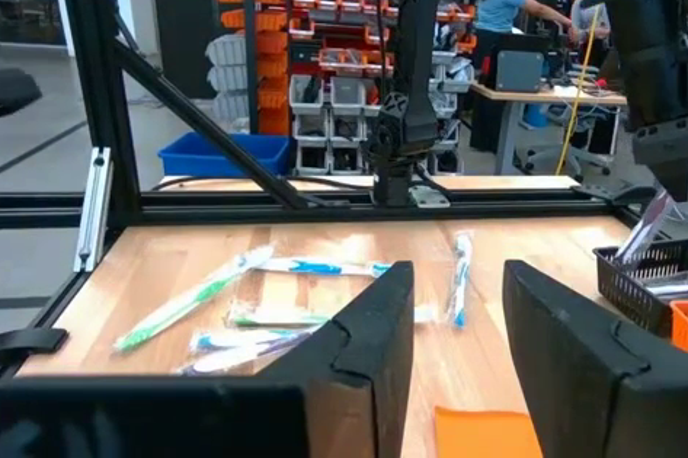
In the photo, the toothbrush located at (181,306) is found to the left of the gripper.
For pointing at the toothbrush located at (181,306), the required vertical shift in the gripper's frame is down.
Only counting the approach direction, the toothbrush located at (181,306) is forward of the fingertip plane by 29.1 cm.
